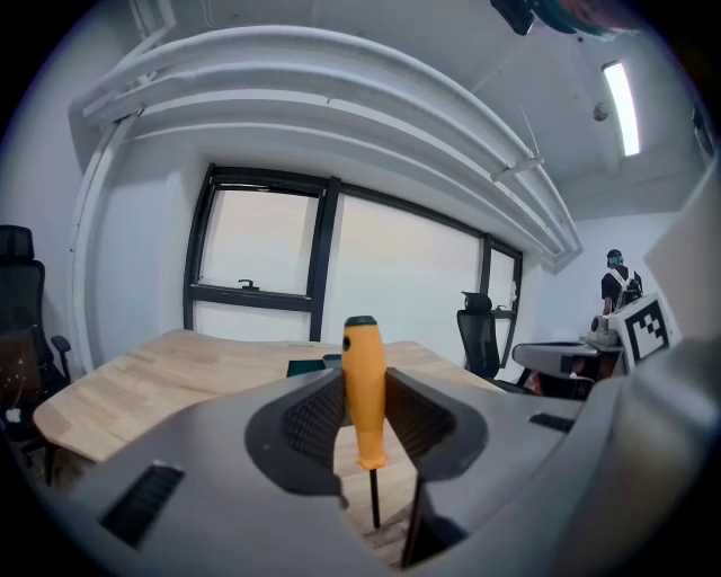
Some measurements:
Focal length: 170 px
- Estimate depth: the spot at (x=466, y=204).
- About 106.8 cm.
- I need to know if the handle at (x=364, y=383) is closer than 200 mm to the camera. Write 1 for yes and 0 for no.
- 1
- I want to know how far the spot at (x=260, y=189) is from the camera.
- About 89.7 cm.
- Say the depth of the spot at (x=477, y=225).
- About 139.3 cm.
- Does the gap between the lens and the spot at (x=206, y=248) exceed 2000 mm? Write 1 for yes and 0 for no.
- 0
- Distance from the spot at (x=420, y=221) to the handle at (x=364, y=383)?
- About 145.9 cm.
